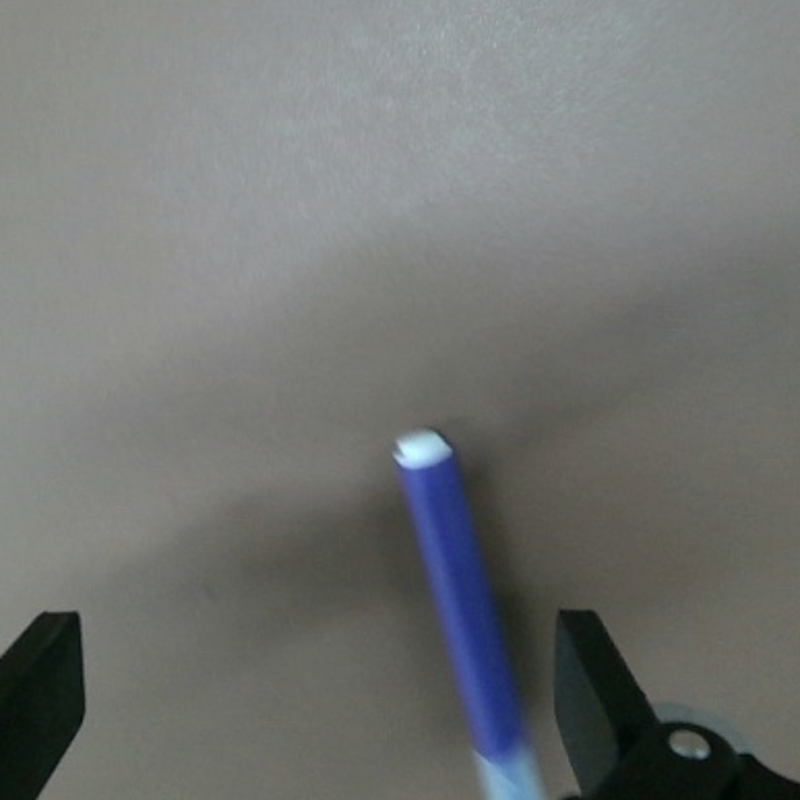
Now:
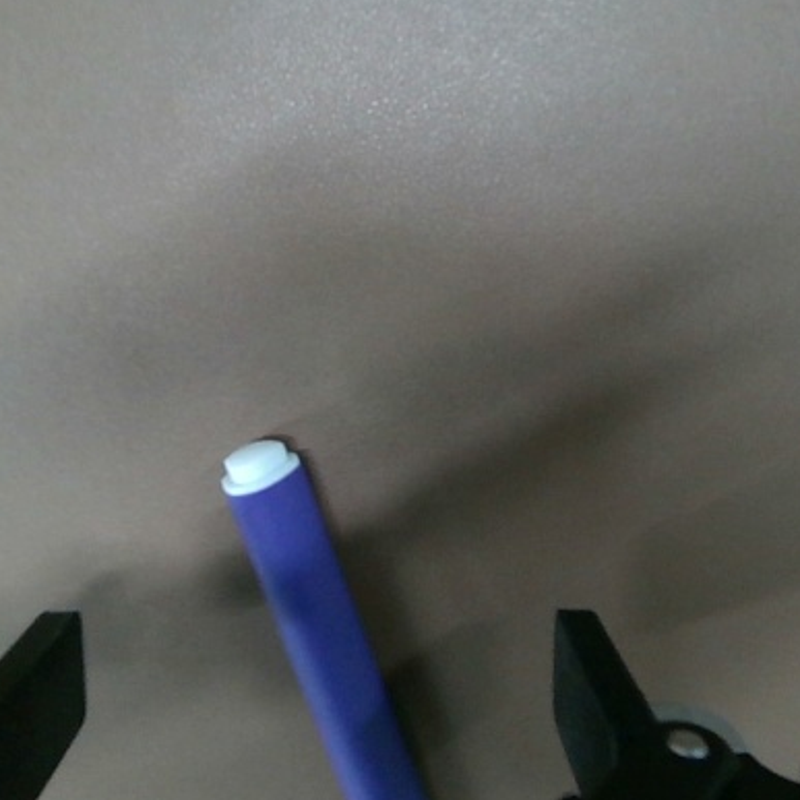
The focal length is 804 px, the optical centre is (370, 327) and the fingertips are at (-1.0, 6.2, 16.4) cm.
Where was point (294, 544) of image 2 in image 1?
[444, 505]
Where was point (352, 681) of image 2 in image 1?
[476, 610]
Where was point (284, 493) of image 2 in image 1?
[438, 468]
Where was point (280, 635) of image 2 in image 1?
[426, 576]
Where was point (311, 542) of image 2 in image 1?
[454, 504]
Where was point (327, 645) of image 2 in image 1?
[461, 582]
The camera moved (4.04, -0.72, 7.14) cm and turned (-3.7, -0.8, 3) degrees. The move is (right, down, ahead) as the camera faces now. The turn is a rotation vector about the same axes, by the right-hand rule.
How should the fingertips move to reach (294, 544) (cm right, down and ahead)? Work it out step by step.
Match in image 1: (444, 505)
Lens distortion: small
Without the rotation = (444, 505) rotated by (3.7, 0.8, -3) degrees = (462, 447)
Parallax in x = 462 - 294 = 168 px
Pixels from centre = 462 - 370 = 92 px
Depth = (focal length * move right - pixels from centre * move ahead) / parallax = (804 * 4.04 - 92 * 7.14) / 168 = (3248.16 - 656.88) / 168 = 2591.28 / 168 = 15.4 cm
Right of the camera = (x - centre x) * depth / focal length = (294 - 370) * 15.4 / 804 = -1.5 cm
Down from the camera = (y - centre y) * depth / focal length = (544 - 327) * 15.4 / 804 = 4.2 cm
From the fingertips = (right, down, depth) - fingertips = (-1.5, 4.2, 15.4) - (-1.0, 6.2, 16.4) = (-0.5, -2.0, -1.0) cm
Between the fingers? no
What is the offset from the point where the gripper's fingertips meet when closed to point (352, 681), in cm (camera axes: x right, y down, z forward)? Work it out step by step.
Match in image 1: (476, 610)
Lens distortion: small
Without the rotation = (476, 610) rotated by (3.7, 0.8, -3) degrees = (498, 547)
Parallax in x = 498 - 352 = 146 px
Pixels from centre = 498 - 370 = 128 px
Depth = (focal length * move right - pixels from centre * move ahead) / parallax = (804 * 4.04 - 128 * 7.14) / 146 = (3248.16 - 913.92) / 146 = 2334.24 / 146 = 16.0 cm
Right of the camera = (x - centre x) * depth / focal length = (352 - 370) * 16.0 / 804 = -0.4 cm
Down from the camera = (y - centre y) * depth / focal length = (681 - 327) * 16.0 / 804 = 7.0 cm
From the fingertips = (right, down, depth) - fingertips = (-0.4, 7.0, 16.0) - (-1.0, 6.2, 16.4) = (0.6, 0.8, -0.4) cm
Between the fingers? yes
